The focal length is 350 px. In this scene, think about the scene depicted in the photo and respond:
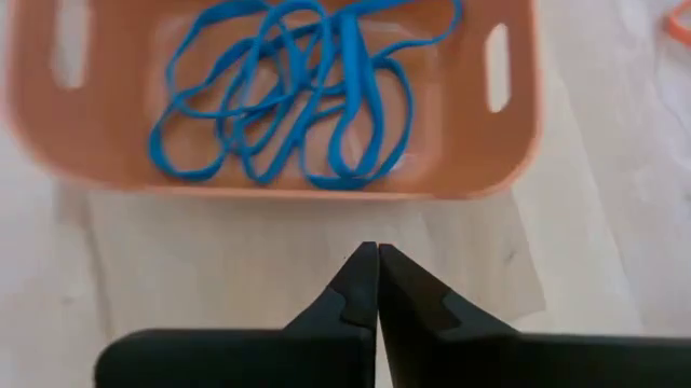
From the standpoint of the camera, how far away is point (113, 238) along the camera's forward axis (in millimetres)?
146

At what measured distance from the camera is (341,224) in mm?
159

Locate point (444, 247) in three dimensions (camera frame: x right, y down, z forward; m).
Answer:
(0.045, 0.024, 0.163)

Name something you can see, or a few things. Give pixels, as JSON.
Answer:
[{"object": "orange plastic basket", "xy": [271, 183]}]

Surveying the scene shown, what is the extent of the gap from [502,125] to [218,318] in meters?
0.14

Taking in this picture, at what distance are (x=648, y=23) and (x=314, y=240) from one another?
218 millimetres

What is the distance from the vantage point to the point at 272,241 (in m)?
0.15

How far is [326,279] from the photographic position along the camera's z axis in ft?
0.51

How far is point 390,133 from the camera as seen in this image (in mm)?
162

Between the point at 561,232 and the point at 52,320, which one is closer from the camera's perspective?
the point at 52,320

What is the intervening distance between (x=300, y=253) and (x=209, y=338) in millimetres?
121

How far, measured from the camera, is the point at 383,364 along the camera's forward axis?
0.502 ft

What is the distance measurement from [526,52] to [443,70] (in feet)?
0.14

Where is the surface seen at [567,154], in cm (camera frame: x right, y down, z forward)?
(11.1, -2.1, 17.7)

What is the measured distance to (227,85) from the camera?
6.16 inches

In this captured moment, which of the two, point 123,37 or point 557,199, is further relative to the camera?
point 557,199

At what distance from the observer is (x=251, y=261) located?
152mm

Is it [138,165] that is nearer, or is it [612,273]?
[138,165]
